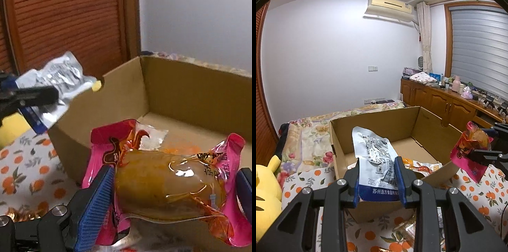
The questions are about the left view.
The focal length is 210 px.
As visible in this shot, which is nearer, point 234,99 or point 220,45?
point 234,99

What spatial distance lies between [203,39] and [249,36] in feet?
1.53

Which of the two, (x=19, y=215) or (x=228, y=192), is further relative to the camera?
(x=19, y=215)

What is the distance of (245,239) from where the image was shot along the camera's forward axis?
8.0 centimetres

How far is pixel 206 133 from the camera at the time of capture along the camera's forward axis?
376 mm

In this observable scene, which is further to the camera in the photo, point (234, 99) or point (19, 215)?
point (234, 99)

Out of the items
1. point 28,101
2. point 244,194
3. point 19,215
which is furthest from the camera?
point 19,215

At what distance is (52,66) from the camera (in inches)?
8.60

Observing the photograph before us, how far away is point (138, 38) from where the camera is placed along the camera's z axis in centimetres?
216.5

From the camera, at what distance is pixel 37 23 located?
774mm

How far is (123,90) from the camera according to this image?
0.38 m

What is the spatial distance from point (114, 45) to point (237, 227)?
48.93 inches

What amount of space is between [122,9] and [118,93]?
978mm

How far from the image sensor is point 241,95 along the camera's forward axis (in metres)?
0.31

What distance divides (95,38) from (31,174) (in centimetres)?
90.6

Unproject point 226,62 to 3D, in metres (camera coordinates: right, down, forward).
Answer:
(0.965, -0.621, 1.854)

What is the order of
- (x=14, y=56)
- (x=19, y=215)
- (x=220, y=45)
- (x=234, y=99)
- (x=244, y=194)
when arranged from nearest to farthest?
(x=244, y=194) < (x=19, y=215) < (x=234, y=99) < (x=14, y=56) < (x=220, y=45)

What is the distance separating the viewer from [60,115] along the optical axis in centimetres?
21.1

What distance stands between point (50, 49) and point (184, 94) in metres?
0.73

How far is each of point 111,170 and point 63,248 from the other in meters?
0.05

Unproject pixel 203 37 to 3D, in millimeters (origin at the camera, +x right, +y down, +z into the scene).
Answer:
(728, -865, 1859)

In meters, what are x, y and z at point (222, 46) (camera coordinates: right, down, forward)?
(0.898, -0.762, 1.790)

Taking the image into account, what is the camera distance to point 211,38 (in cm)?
181.4
